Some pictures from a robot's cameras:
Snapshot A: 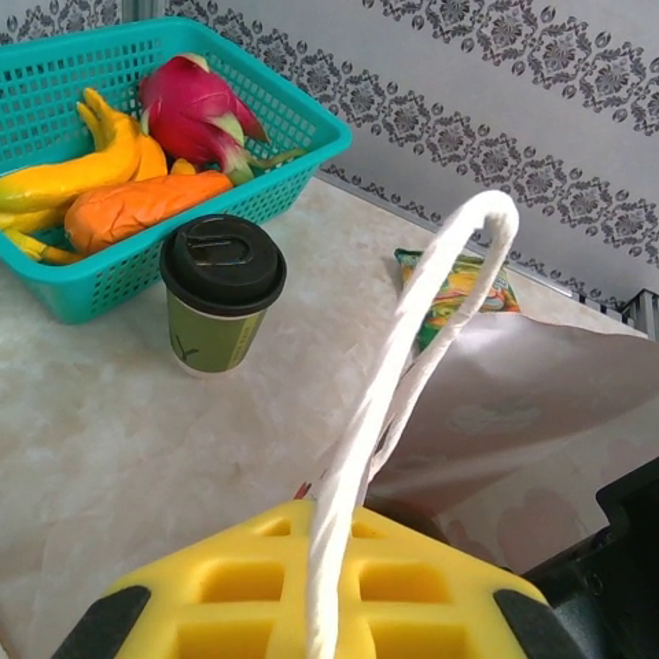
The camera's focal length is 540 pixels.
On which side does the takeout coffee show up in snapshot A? left
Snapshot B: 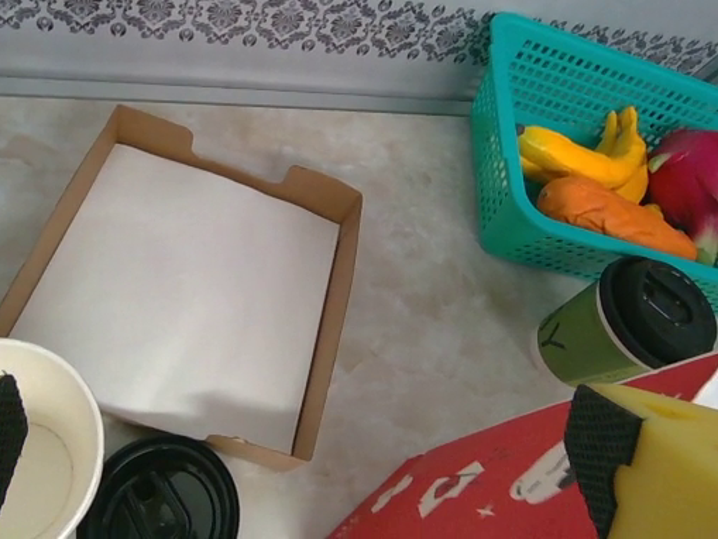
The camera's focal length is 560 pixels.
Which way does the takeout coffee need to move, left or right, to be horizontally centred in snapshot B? left
